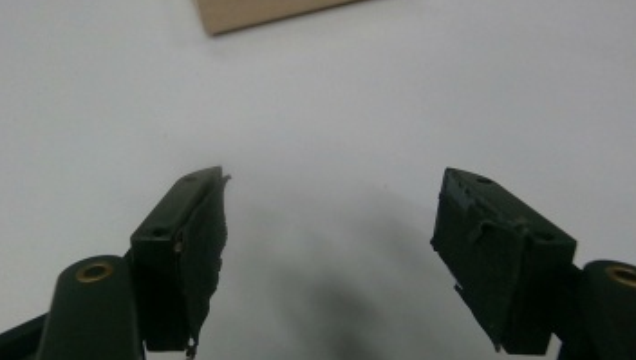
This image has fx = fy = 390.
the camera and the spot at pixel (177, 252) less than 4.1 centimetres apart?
nope

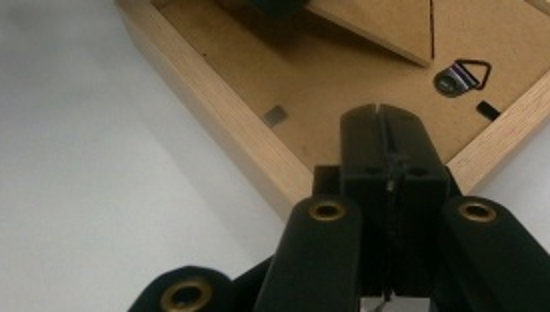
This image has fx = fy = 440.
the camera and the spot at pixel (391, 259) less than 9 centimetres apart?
yep

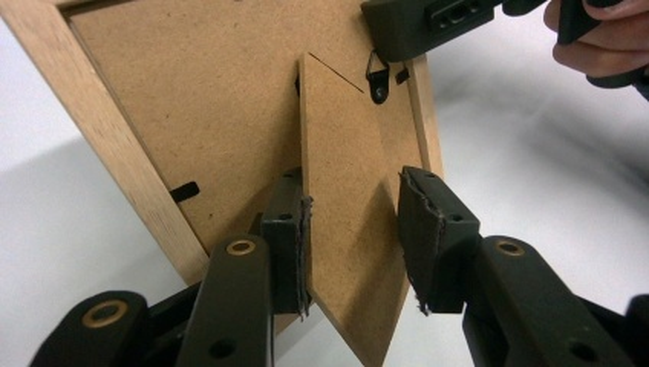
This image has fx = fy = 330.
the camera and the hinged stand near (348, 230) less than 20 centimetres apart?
yep

